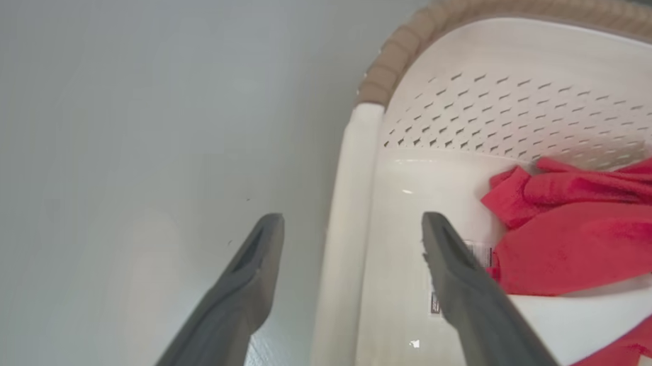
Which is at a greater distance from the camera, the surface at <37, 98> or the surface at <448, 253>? The farther one is the surface at <37, 98>.
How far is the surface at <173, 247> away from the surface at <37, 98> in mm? Close to 137 mm.
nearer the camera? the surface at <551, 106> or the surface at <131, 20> The closer one is the surface at <551, 106>.
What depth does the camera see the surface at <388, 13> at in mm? Roughly 274 mm.
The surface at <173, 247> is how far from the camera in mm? 244 mm from the camera.
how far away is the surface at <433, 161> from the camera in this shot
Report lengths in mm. Approximately 253 mm.
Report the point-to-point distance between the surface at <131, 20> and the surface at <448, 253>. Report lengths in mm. Around 275 mm.
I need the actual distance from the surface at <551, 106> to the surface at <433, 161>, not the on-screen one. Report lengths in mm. I get 89 mm.
